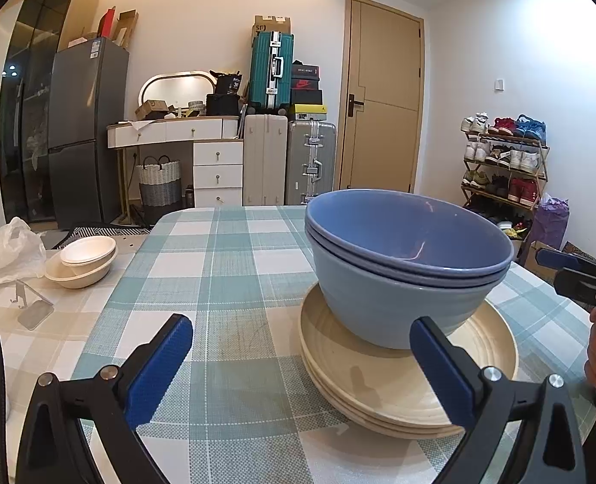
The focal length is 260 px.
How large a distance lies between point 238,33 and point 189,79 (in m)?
0.651

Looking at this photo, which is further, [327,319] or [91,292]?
[91,292]

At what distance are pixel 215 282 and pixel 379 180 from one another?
3050 mm

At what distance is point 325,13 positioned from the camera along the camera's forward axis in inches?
84.26

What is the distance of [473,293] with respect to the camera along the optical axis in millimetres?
144

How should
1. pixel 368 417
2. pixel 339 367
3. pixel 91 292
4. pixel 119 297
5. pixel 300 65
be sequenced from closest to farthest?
1. pixel 368 417
2. pixel 339 367
3. pixel 119 297
4. pixel 91 292
5. pixel 300 65

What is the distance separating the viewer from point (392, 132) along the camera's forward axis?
9.539 ft

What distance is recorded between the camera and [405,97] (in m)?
2.778

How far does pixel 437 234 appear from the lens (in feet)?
0.931

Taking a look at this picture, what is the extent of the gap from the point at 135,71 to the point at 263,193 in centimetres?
174.9

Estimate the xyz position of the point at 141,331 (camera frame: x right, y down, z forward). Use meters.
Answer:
(-0.176, 0.101, 0.249)

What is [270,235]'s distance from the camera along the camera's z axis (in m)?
0.558

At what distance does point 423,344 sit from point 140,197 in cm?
266.0

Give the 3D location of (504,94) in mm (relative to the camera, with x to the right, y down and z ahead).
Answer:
(2073, -1487, 1731)

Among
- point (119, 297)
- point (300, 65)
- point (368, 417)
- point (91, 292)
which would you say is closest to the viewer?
point (368, 417)

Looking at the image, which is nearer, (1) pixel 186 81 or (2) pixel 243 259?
(2) pixel 243 259

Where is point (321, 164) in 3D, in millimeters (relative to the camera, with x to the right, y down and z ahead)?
(202, -667, 2214)

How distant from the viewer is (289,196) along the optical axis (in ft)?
7.478

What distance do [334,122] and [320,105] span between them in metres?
0.584

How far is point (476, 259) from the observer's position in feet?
0.734

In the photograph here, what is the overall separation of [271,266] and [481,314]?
32.0cm

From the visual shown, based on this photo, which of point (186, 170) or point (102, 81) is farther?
point (186, 170)

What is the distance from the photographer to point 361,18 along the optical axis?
225.4cm
